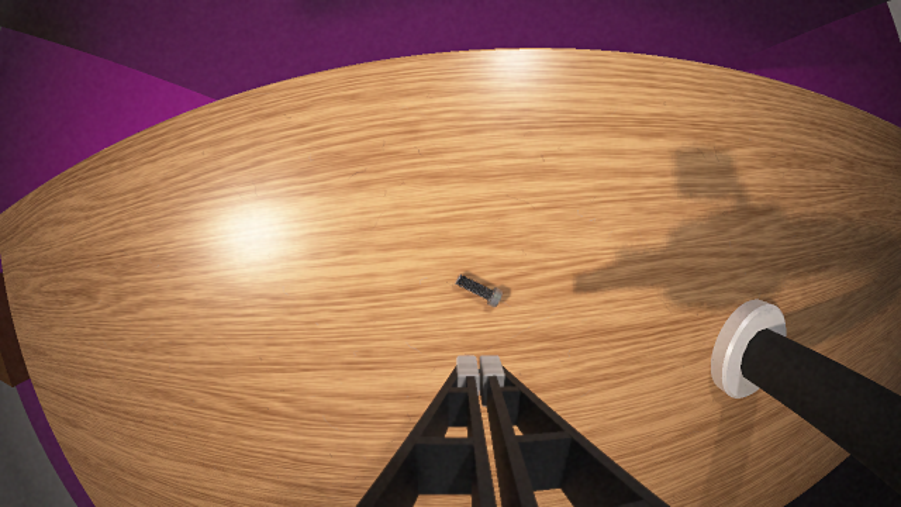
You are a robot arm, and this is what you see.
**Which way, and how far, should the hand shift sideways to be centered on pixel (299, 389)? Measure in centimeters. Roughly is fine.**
13 to the left

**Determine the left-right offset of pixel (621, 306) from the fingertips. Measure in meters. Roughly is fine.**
0.11 to the right

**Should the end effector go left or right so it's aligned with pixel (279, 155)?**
left

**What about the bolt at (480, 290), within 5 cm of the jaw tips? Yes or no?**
No

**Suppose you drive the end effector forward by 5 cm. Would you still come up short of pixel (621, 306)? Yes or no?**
Yes

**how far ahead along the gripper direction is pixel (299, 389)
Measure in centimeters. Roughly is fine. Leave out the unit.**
11

